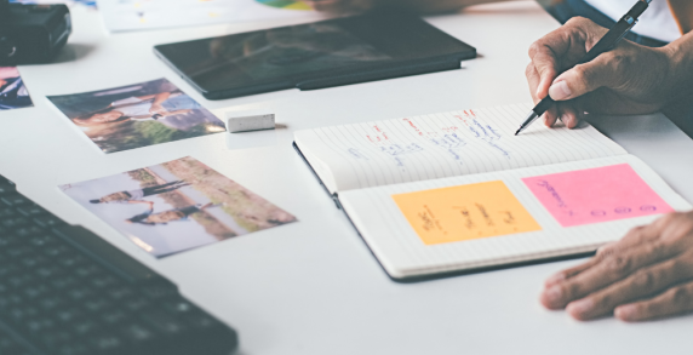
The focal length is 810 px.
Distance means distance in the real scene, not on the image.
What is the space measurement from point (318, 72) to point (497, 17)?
0.38 metres

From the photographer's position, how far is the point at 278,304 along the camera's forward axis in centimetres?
59

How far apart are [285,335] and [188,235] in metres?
0.15

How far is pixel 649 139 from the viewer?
2.76 ft

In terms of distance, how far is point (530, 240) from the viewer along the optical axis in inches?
25.3

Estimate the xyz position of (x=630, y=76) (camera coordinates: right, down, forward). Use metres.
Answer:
(0.31, -0.11, 0.87)

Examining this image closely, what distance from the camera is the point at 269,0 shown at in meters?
1.30

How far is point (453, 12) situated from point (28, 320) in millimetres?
904

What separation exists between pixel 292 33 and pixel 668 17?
62 cm

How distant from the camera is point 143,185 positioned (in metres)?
0.75

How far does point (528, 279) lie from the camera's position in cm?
62

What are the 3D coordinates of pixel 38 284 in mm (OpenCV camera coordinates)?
(-204, 70, 542)

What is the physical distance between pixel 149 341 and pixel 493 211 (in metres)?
0.31

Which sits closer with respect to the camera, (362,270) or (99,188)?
(362,270)

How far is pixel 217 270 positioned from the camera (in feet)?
2.07

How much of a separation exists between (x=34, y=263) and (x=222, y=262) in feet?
0.46

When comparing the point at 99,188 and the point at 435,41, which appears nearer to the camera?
the point at 99,188

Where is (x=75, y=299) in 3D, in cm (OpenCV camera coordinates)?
(-17, 8, 53)

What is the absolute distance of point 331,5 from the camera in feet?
4.03

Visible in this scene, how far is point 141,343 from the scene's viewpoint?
19.5 inches

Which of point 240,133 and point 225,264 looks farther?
point 240,133

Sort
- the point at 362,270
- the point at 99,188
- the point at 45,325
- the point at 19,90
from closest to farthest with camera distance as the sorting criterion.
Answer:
the point at 45,325
the point at 362,270
the point at 99,188
the point at 19,90

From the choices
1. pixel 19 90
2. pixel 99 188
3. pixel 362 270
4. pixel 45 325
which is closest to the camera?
pixel 45 325
